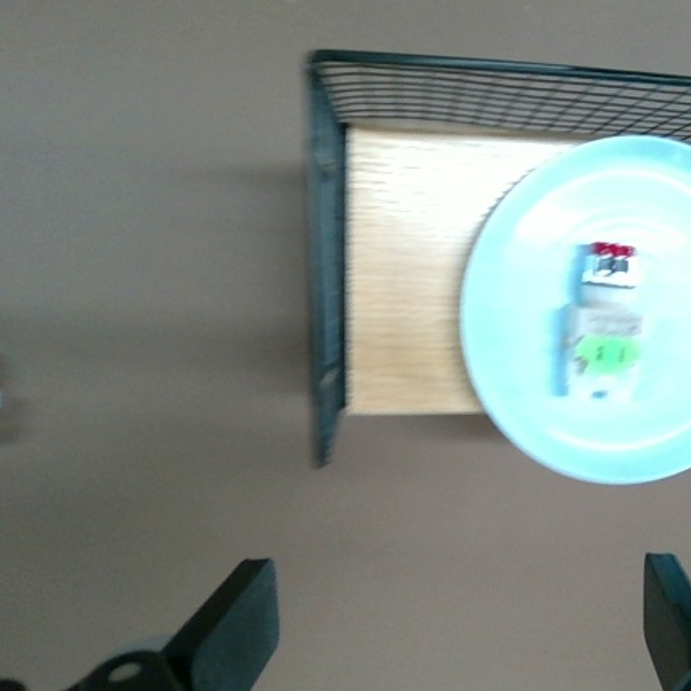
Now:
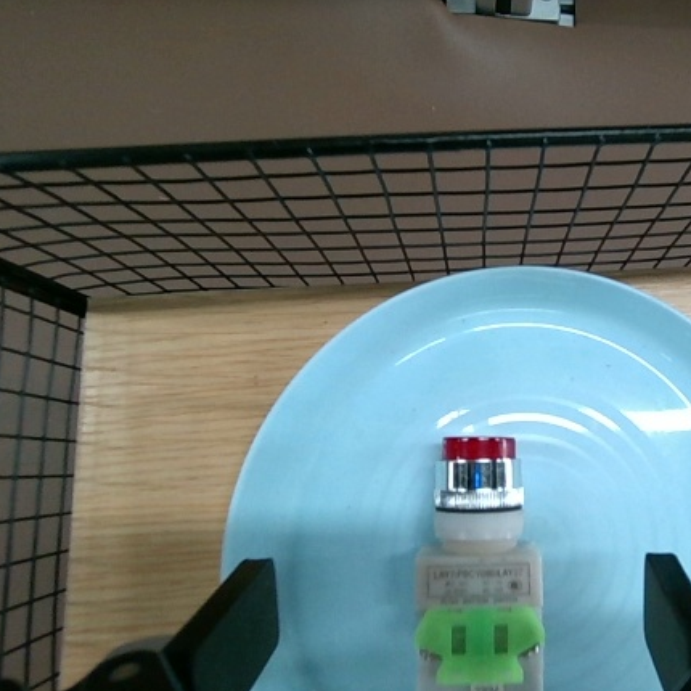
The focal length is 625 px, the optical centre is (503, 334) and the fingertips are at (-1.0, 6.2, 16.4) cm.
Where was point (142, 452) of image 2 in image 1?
[389, 226]
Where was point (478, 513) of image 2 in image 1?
[614, 288]
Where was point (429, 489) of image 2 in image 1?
[577, 270]
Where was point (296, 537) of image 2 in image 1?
[498, 291]
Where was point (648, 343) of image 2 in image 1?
out of view
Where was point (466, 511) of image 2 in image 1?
[608, 286]
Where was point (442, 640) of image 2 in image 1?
[592, 352]
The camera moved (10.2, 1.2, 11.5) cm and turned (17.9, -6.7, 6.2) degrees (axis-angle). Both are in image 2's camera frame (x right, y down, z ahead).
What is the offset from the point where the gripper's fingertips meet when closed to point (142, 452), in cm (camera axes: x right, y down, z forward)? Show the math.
Match in image 1: (389, 226)
Lens distortion: small
Corrected for the turn = (389, 226) rotated by (-17.9, 6.7, -6.2) degrees = (464, 432)
Disparity in x = 464 − 142 = 322 px
Pixels from centre = 464 − 503 = -39 px
Depth = (focal length × move right − pixels from centre × move ahead) ÷ disparity = (625 × 10.2 − (-39) × 11.5) ÷ 322 = (6375 − (-448.5)) ÷ 322 = 6823.5 ÷ 322 = 21.2 cm
Right of the camera ≈ -12.4 cm
Down from the camera ≈ 4.0 cm
From the fingertips = (right, down, depth) − fingertips = (-12.4, 4.0, 21.2) − (-1.0, 6.2, 16.4) = (-11.4, -2.2, 4.8) cm
Between the fingers? no
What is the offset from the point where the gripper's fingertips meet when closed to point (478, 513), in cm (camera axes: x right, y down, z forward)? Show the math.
Match in image 1: (614, 288)
Lens distortion: small
Corrected for the turn = (614, 288) rotated by (-17.9, 6.7, -6.2) degrees = (700, 471)
Disparity in x = 700 − 478 = 222 px
Pixels from centre = 700 − 503 = 197 px
Depth = (focal length × move right − pixels from centre × move ahead) ÷ disparity = (625 × 10.2 − 197 × 11.5) ÷ 222 = (6375 − 2265.5) ÷ 222 = 4109.5 ÷ 222 = 18.5 cm
Right of the camera = (x − centre x) × depth ÷ focal length = (478 − 503) × 18.5 ÷ 625 = -0.7 cm
Down from the camera = (y − centre y) × depth ÷ focal length = (513 − 334) × 18.5 ÷ 625 = 5.3 cm
From the fingertips = (right, down, depth) − fingertips = (-0.7, 5.3, 18.5) − (-1.0, 6.2, 16.4) = (0.3, -0.9, 2.1) cm
Between the fingers? no
